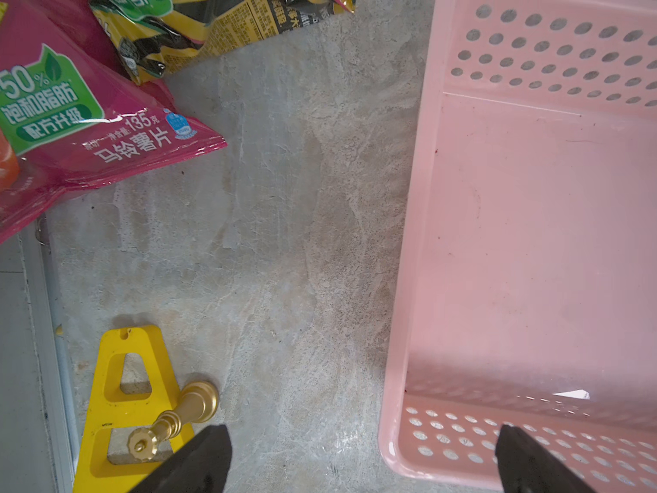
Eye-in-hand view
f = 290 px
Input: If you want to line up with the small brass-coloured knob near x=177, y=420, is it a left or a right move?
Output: left
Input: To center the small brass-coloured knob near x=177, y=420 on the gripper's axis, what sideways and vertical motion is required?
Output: 126 mm left and 84 mm down
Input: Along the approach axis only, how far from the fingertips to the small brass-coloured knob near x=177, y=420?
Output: 68 mm
